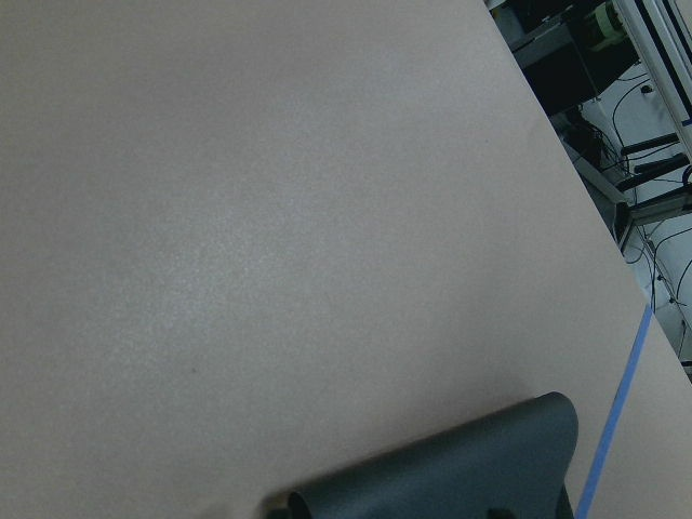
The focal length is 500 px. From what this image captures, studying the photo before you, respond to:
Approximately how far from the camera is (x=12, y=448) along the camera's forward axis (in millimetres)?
135

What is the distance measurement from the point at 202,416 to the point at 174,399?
0.01 metres

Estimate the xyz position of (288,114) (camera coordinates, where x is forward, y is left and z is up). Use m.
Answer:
(0.218, 0.025, 0.063)

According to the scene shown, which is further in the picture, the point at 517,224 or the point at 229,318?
the point at 517,224

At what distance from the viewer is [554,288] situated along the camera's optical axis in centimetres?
32.2

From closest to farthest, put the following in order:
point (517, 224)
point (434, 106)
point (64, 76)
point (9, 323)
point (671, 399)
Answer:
point (9, 323)
point (64, 76)
point (434, 106)
point (517, 224)
point (671, 399)

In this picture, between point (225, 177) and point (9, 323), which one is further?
point (225, 177)

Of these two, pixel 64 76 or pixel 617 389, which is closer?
pixel 64 76

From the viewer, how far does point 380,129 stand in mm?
253

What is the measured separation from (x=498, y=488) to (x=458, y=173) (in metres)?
0.17

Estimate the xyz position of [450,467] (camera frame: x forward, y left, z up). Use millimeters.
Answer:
(213, -44, -90)

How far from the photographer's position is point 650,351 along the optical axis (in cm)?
39.1

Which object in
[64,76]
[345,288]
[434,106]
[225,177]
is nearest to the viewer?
[64,76]

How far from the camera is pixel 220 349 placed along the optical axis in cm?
17.7

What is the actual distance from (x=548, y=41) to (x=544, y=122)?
1191 mm

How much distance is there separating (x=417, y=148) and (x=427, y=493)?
16.7 centimetres

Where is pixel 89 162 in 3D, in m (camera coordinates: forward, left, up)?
(0.163, 0.084, 0.031)

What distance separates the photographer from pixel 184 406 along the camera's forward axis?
16.5 cm

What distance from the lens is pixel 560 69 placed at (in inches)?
54.28

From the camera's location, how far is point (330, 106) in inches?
9.24

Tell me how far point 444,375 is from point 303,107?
5.66 inches

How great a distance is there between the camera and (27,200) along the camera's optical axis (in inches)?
5.89

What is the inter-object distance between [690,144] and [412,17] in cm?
70.3
